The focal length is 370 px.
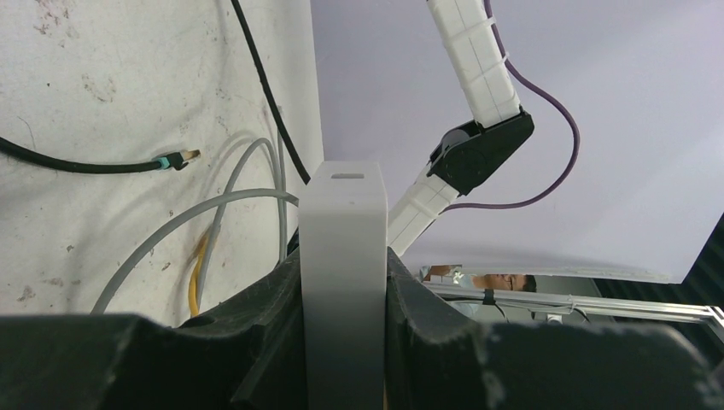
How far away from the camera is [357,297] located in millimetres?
98

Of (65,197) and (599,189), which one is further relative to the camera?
(599,189)

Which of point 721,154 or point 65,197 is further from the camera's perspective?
point 721,154

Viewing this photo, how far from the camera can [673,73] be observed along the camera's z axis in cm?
68.5

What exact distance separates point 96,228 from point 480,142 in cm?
39.9

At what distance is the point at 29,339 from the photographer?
0.108 ft

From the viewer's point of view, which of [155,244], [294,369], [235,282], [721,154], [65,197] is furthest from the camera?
[721,154]

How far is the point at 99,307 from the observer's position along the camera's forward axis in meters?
0.245

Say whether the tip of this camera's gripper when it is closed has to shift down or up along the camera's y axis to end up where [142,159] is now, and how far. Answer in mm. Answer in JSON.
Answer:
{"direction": "up", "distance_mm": 55}

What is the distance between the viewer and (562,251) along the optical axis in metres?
0.927

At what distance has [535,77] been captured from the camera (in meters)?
0.708

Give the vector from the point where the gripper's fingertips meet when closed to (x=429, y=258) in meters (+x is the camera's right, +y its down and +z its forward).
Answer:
(0.189, 0.112, 0.833)

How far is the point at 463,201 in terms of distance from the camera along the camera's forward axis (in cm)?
86.6

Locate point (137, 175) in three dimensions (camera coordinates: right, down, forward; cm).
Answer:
(-16.6, -2.5, 27.2)

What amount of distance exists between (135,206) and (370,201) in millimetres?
248

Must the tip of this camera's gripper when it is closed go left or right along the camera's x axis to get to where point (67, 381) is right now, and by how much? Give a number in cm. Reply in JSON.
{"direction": "left", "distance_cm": 1.9}

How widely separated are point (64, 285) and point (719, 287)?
327.3 cm

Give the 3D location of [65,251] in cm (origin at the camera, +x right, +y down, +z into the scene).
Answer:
(-17.7, 2.5, 21.9)

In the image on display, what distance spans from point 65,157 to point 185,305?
173 mm

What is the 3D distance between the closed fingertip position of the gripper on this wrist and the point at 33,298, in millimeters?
187

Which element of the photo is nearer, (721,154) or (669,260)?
(721,154)

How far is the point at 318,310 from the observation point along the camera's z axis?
99mm

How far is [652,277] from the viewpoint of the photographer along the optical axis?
0.934 metres

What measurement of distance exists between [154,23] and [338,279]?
0.946 ft

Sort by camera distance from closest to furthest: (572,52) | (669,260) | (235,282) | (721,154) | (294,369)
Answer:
(294,369)
(235,282)
(572,52)
(721,154)
(669,260)

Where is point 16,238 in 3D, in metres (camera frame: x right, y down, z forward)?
(-0.181, 0.015, 0.192)

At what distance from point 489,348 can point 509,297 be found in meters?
1.024
